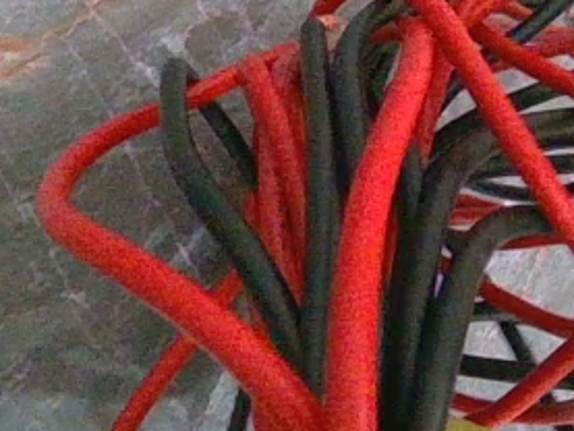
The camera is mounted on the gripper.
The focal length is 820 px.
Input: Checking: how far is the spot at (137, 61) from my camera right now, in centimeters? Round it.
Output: The z-distance from the camera to the spot at (137, 61) is 13 cm.
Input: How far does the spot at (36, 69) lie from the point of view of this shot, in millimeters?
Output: The camera sees the spot at (36, 69) at a depth of 119 mm.
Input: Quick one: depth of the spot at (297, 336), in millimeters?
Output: The distance between the lens and the spot at (297, 336) is 70 mm.
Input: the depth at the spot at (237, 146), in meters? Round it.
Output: The spot at (237, 146) lies at roughly 0.13 m from the camera.
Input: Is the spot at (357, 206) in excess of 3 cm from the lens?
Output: yes
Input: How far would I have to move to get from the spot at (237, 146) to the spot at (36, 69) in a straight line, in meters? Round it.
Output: Straight-line distance, the spot at (237, 146) to the spot at (36, 69): 0.03 m.
